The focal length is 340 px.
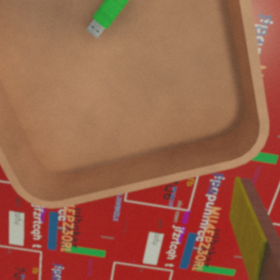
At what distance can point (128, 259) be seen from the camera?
16.86 inches

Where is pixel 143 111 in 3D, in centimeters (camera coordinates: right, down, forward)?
(0.4, -2.8, 34.1)

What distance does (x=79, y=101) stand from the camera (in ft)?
1.117

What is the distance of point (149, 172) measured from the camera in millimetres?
325

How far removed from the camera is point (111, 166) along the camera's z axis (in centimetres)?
36.3

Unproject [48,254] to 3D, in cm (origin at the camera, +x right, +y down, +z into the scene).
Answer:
(-11.4, 14.3, 43.1)

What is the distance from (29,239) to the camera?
423 millimetres

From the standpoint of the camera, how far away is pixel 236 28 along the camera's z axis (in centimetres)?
28.2

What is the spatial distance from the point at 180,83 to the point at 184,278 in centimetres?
25.9

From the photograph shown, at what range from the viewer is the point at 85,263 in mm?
435

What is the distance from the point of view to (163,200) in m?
0.388

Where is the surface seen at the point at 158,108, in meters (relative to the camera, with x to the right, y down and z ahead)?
(0.018, -0.031, 0.339)

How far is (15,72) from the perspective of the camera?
332mm
